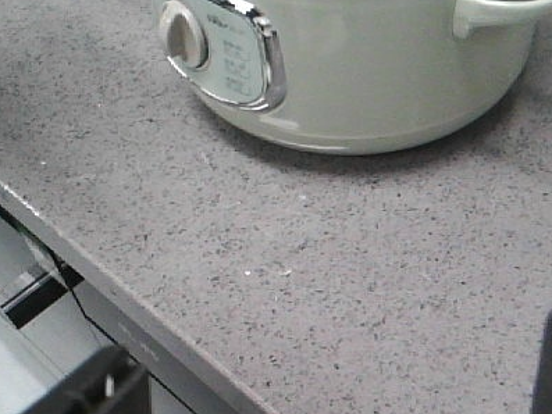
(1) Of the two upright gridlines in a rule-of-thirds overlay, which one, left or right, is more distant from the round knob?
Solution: right
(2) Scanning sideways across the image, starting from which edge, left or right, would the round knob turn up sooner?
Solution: left
